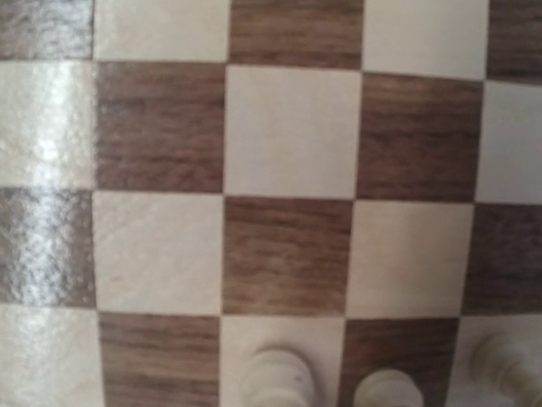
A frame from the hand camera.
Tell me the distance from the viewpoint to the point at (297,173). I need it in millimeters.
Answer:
114 mm
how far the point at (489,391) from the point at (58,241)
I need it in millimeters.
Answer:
121 mm
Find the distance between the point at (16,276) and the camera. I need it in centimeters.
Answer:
12 cm
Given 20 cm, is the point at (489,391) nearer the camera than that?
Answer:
yep
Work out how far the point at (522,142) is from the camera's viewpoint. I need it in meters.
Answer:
0.12 m
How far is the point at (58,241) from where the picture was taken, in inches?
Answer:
4 in
